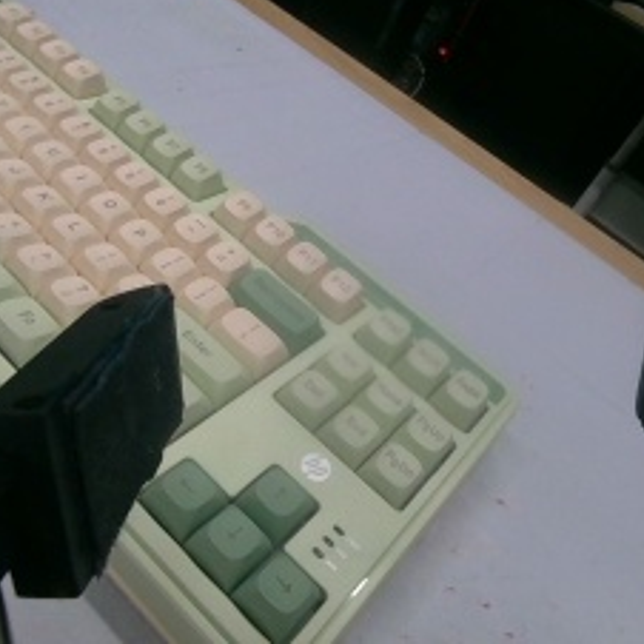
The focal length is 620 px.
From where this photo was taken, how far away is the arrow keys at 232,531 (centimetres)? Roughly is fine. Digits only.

17

